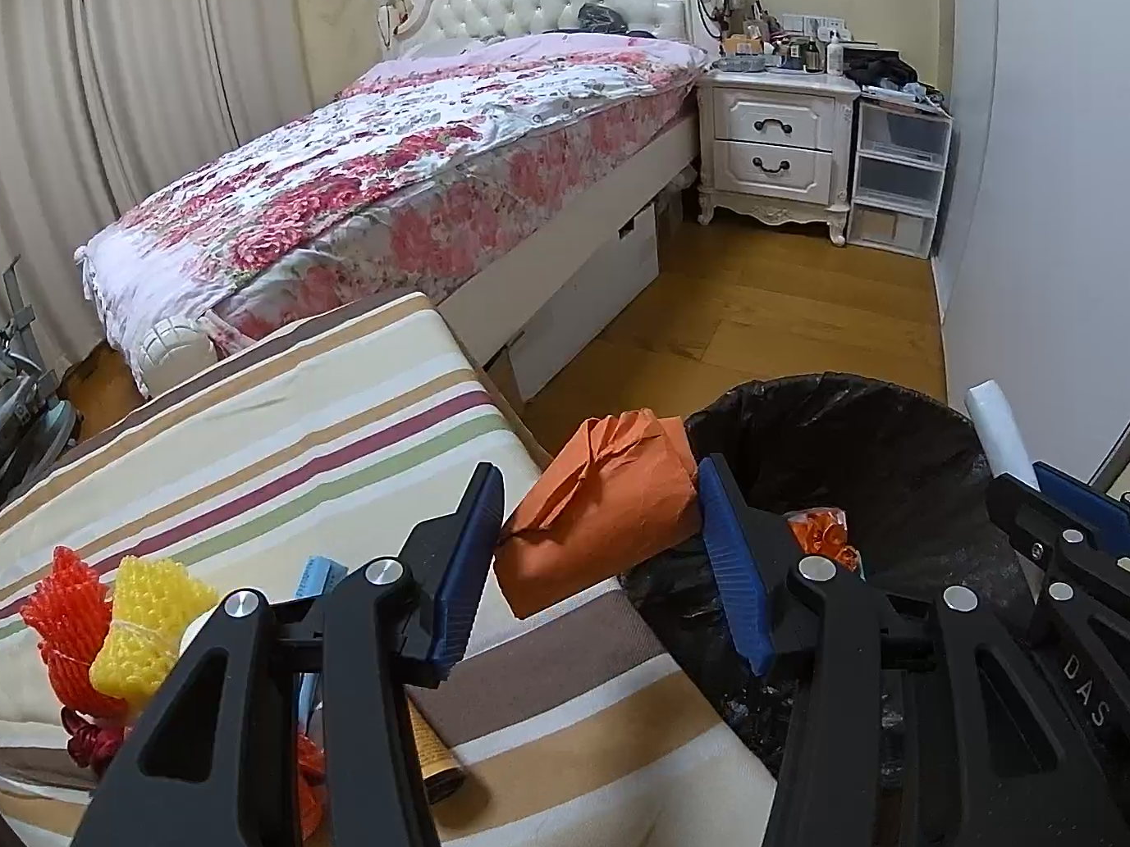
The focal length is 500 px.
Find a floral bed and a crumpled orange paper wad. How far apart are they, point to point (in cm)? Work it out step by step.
Floral bed: at (395, 183), depth ≈ 65.8 cm
Crumpled orange paper wad: at (601, 521), depth ≈ 10.6 cm
Gap across the image ≈ 40.3 cm
Depth gap = 65.8 − 10.6 = 55.2 cm
Total distance = √(gap across the image² + depth gap²) = √(40.3² + 55.2²) = 68.3 cm
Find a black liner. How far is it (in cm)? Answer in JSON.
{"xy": [880, 455], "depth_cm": 33.1}
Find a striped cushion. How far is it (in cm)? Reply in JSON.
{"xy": [264, 455], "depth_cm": 23.0}
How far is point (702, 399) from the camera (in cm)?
111.7
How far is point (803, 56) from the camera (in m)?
1.48
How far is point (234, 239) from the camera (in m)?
0.50
